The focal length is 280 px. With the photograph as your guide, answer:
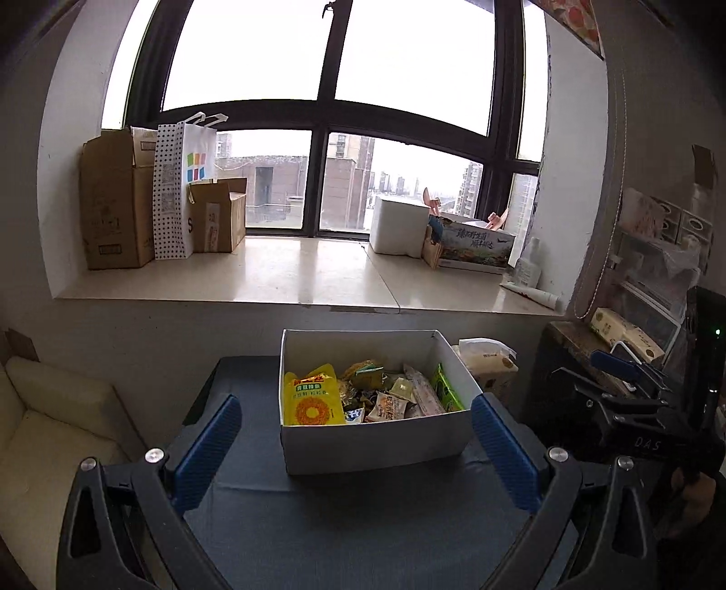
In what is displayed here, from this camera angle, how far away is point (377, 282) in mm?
675

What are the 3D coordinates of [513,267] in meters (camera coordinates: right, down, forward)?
(0.593, -0.181, 0.937)

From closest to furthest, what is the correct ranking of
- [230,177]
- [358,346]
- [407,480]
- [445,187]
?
1. [407,480]
2. [358,346]
3. [230,177]
4. [445,187]

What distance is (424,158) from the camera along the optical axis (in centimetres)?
95.5

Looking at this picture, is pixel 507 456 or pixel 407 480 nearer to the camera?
pixel 507 456

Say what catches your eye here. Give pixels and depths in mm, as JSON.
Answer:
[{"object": "dotted paper bag", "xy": [182, 186], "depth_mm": 583}, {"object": "green packet", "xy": [447, 390], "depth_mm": 445}, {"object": "dark blue table", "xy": [363, 522], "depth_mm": 293}, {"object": "white tissue pack", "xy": [492, 366], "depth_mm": 509}, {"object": "yellow pouch", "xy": [312, 400], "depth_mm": 380}, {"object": "white box", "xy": [372, 443], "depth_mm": 332}]

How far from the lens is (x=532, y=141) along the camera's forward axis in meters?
0.796

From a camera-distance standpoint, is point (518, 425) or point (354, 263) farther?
point (354, 263)

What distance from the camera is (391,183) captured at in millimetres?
992

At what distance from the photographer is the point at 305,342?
47.8 cm

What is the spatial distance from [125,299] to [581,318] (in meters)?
1.221

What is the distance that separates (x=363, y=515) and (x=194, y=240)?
2.661 feet

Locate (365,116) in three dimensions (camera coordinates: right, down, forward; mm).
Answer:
(26, -703, 809)

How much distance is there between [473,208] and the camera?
108.1 cm

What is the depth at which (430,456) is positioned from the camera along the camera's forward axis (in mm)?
388

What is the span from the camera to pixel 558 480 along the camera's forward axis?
5.4 cm

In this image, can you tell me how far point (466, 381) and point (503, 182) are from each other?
949 mm

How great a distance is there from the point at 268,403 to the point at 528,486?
18.27 inches
